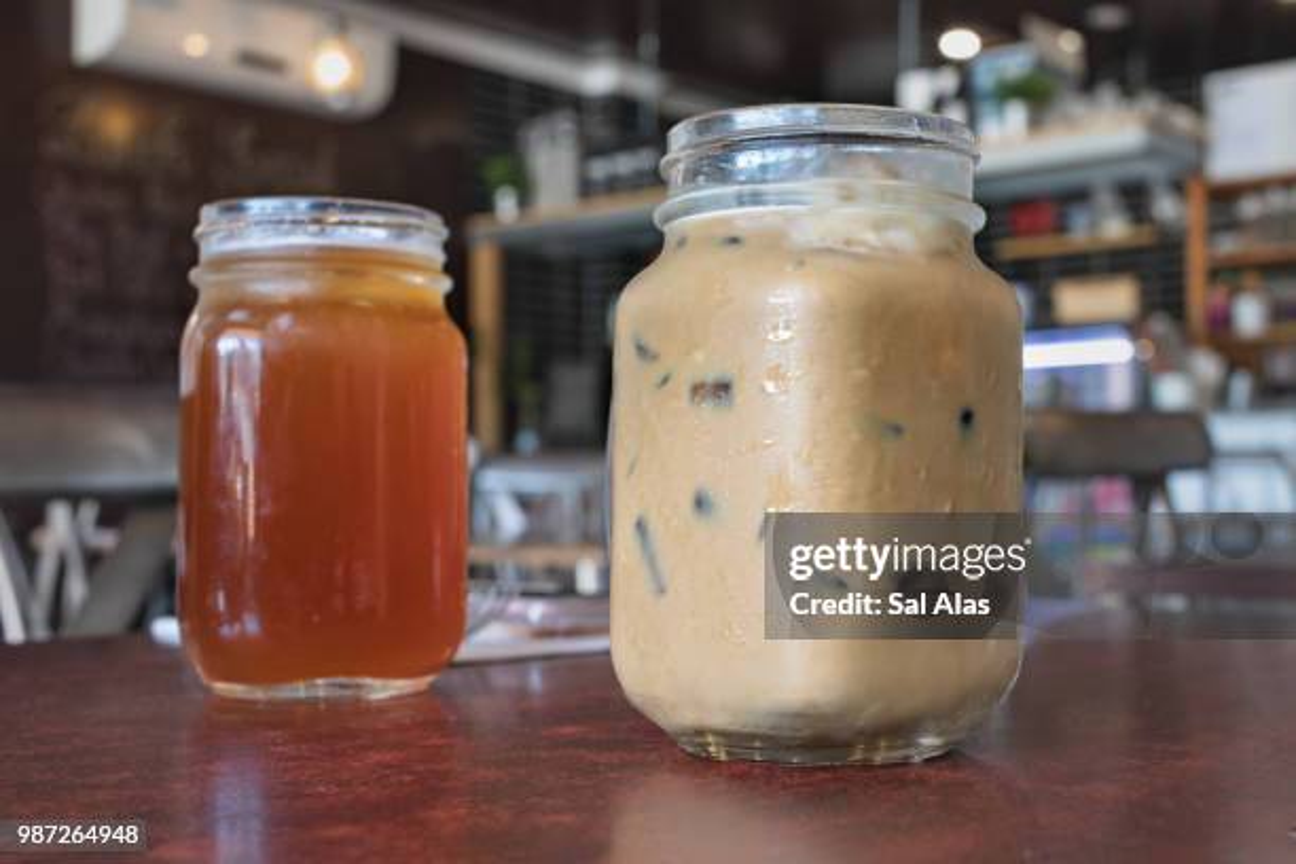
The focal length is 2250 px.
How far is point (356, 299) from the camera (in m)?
0.56
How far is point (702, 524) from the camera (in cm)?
45.9
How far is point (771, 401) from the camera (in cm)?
45.2
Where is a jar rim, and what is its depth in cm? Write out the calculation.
Location: (818, 126)
Edge pixels: (668, 132), (970, 130)
Size in the image = √((970 − 668)² + (132 − 130)²) = 302 px
Physical size ≈ 6.4 cm
Distance from the camera = focal length × physical size ÷ size in the image = 2250 × 6.4 ÷ 302 = 47.7 cm
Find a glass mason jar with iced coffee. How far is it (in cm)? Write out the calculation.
Location: (807, 418)
Edge pixels: (776, 754), (833, 106)
Size in the image = √((833 − 776)² + (754 − 106)²) = 651 px
Physical size ≈ 13.3 cm
Distance from the camera = focal length × physical size ÷ size in the image = 2250 × 13.3 ÷ 651 = 46.0 cm
